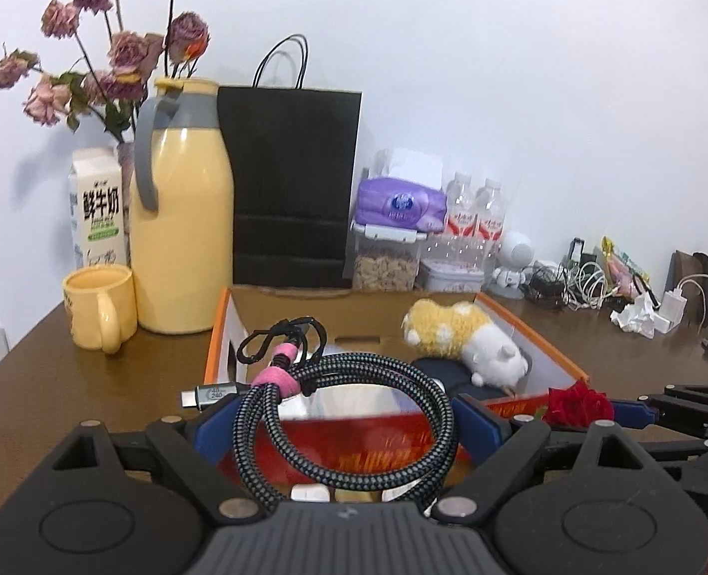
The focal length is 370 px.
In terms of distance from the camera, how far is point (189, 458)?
0.072 m

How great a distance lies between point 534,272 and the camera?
73.6 cm

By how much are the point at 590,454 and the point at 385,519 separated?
0.171 ft

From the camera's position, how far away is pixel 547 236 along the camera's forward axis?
0.765 metres

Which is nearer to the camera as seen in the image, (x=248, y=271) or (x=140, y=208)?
(x=140, y=208)

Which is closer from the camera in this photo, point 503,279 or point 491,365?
point 491,365

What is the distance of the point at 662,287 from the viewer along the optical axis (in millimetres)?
892

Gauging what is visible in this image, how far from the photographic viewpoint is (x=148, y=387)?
1.063ft

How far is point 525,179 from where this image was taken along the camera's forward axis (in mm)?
708

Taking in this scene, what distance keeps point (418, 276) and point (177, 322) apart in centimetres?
40.1

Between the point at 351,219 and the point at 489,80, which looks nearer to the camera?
the point at 351,219

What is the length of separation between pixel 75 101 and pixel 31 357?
35.8 centimetres

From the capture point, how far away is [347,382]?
0.158 meters

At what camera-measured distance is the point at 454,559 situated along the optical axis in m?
0.044

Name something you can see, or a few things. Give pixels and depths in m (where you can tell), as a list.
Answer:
- brown tabletop (117, 398): 0.298 m
- orange cardboard box (527, 323)
- coiled braided cable (347, 423)
- red rose (579, 403)
- yellow-and-white plush toy (462, 343): 0.372 m

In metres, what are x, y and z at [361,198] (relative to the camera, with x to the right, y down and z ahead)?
(0.012, -0.134, 0.548)

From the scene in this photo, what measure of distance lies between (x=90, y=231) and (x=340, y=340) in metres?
0.389

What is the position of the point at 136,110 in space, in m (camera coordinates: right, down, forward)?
(-0.317, -0.266, 0.435)
